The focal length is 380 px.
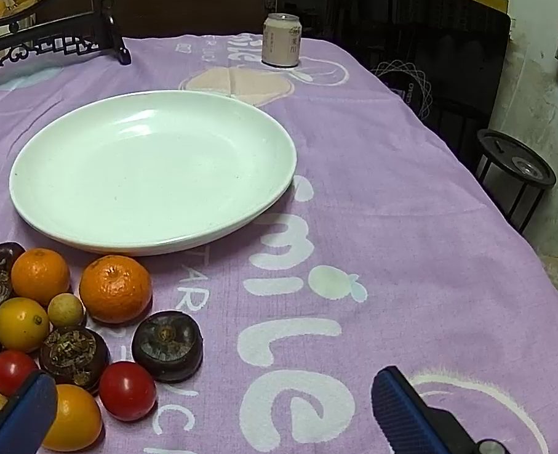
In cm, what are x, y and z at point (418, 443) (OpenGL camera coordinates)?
(3.6, -5.1, -7.8)

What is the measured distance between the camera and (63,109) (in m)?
0.427

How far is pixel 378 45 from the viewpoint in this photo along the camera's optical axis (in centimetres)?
121.9

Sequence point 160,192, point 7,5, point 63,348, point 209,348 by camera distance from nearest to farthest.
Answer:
point 63,348
point 209,348
point 160,192
point 7,5

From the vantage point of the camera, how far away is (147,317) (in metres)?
0.202

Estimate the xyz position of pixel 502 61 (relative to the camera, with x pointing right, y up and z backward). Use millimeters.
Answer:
(962, 699, -1278)

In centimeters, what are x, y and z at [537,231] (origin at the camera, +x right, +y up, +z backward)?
(103.3, 0.9, -124.6)

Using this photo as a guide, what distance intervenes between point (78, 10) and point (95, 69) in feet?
2.528

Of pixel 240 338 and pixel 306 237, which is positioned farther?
pixel 306 237

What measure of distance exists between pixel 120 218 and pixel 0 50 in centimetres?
50.9

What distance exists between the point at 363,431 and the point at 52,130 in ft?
1.245

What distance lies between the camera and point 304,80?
55.6 centimetres

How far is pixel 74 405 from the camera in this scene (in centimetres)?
14.9

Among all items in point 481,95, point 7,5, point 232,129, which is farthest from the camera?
point 481,95

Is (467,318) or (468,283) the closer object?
(467,318)

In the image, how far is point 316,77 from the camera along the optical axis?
572mm

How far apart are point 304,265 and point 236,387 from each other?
10.5 cm

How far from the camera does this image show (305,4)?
1.110m

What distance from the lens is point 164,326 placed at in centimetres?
19.9

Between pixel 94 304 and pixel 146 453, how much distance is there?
9.4 centimetres

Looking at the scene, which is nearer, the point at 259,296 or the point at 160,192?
the point at 259,296

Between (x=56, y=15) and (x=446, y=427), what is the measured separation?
4.819 feet

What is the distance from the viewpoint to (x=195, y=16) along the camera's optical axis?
3.732 feet
